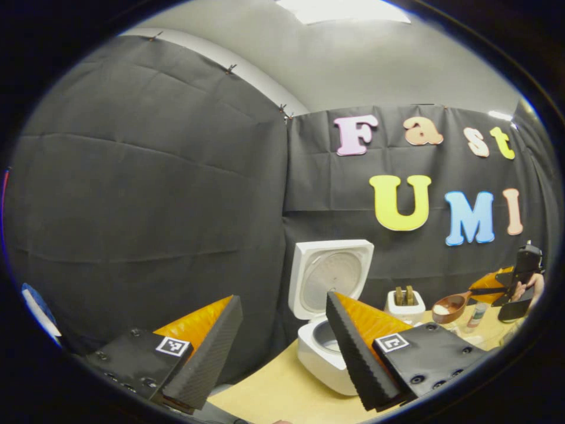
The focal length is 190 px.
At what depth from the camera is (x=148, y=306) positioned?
47.2 cm

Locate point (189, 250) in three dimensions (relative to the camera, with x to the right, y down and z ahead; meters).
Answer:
(-0.373, 0.175, 0.674)

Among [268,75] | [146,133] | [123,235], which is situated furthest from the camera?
[268,75]

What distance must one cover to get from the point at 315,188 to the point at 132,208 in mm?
996

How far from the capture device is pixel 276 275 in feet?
3.62

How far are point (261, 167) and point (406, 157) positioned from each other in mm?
875

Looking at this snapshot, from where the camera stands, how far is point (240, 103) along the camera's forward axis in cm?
94.3

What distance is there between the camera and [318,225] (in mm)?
1099

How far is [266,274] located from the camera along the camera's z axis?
104.2 centimetres

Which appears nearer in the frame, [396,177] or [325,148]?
[396,177]

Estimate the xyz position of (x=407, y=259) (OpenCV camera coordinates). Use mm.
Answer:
(658, 279, 802)

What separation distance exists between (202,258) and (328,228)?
2.314 ft

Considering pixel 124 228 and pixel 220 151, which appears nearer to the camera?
pixel 124 228

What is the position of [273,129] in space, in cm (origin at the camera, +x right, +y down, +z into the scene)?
(-6.3, -66.8, 123.1)

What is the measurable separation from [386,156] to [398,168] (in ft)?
0.38

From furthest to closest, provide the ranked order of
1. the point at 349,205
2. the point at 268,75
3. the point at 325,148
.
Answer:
the point at 268,75
the point at 325,148
the point at 349,205

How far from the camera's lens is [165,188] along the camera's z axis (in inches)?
23.15

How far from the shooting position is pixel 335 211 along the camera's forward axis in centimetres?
106.6

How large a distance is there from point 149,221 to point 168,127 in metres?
0.42

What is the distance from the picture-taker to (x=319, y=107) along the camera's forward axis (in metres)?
2.92

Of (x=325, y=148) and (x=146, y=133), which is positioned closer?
(x=146, y=133)

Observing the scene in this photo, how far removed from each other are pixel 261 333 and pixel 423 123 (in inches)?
71.56

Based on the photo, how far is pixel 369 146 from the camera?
1.03 m
